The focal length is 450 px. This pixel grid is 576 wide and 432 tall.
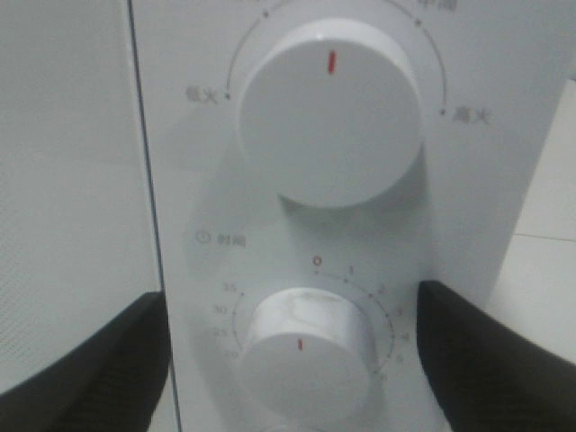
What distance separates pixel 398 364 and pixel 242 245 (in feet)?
0.197

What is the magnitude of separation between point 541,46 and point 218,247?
0.090m

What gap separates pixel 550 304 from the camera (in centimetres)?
31.9

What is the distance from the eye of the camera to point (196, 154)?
0.368 ft

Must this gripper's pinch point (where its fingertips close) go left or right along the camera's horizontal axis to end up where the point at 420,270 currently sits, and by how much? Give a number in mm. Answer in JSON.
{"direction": "right", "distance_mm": 30}

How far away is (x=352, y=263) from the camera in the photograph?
12.1 centimetres

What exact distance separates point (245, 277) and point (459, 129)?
0.227 feet

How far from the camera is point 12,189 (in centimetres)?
12.8

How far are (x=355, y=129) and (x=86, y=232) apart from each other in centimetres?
8.8

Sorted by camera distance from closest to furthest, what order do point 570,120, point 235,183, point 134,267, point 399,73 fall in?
point 399,73 → point 235,183 → point 134,267 → point 570,120

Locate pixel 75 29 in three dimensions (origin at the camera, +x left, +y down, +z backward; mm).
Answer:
(48, -38, -103)

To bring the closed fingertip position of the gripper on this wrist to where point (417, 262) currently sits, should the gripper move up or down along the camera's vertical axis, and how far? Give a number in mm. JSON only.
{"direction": "up", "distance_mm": 23}

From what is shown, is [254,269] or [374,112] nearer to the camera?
[374,112]

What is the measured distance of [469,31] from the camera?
0.090 m

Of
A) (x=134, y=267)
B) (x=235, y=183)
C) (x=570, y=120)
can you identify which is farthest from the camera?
(x=570, y=120)

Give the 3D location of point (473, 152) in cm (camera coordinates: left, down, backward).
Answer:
(-4.2, -1.0, -10.1)

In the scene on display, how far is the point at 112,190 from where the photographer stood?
123mm

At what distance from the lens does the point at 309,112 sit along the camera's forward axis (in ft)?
0.278

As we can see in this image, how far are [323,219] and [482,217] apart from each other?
0.038m

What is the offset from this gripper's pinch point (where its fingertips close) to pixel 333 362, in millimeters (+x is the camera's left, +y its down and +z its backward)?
(-7, 3, 0)

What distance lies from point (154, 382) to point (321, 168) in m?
0.062

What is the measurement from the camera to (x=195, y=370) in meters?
0.153

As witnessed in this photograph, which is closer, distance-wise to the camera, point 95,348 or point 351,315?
point 95,348

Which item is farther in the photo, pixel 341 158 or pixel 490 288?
pixel 490 288

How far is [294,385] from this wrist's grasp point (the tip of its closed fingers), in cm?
1.4

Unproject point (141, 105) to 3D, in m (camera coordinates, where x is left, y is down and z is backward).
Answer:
(0.035, -0.022, -0.109)

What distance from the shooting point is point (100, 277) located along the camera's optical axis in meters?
0.139
